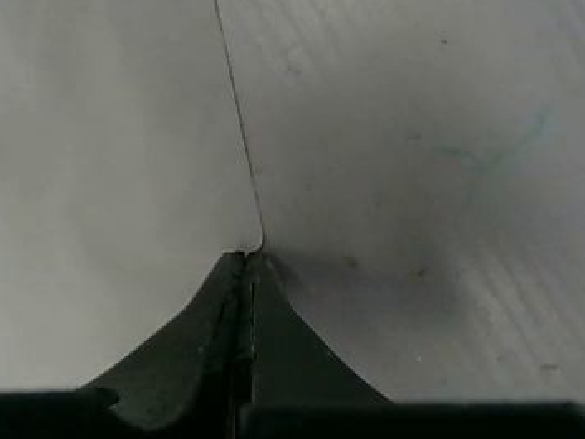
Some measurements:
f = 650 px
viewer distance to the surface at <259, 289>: 5 in
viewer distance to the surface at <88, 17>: 5 in
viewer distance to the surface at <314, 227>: 6 in
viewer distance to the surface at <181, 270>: 6 in
